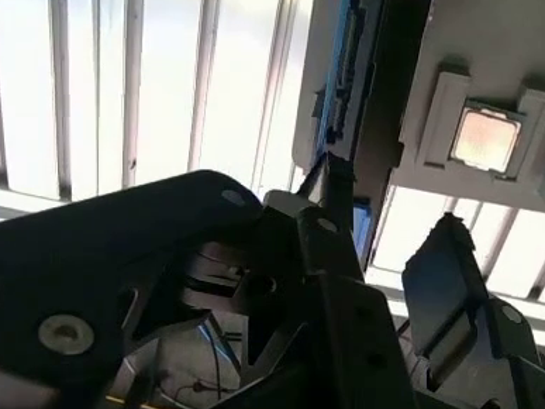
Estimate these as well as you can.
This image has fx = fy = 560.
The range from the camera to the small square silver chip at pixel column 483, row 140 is 313 mm.
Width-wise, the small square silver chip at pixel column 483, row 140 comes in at 32 mm.
